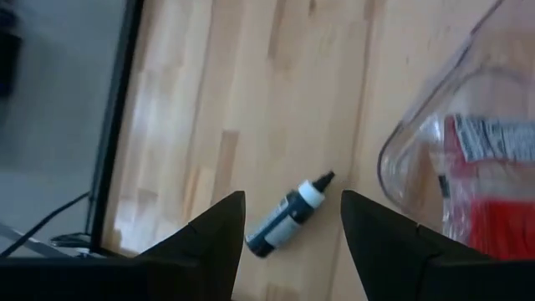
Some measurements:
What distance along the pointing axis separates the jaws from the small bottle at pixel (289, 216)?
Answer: 0.139 meters ahead.
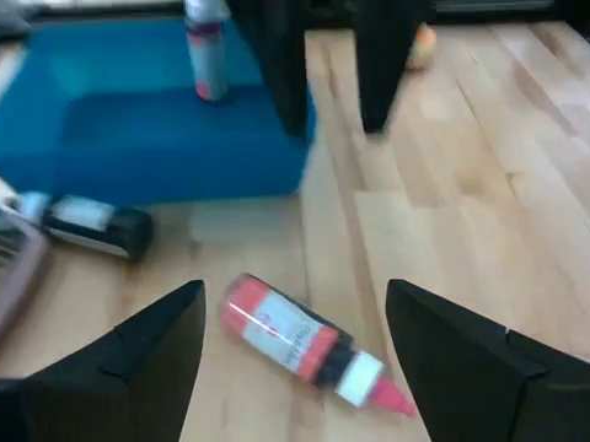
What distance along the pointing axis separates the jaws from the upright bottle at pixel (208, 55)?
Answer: 0.308 meters ahead.
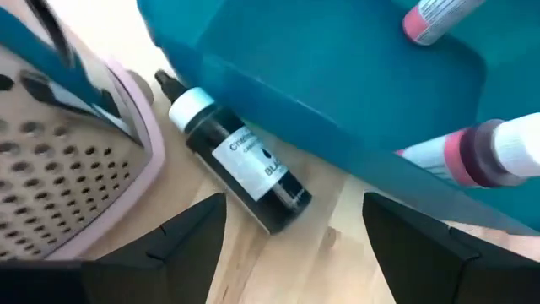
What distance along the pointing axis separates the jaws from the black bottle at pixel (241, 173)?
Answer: 0.043 meters ahead.
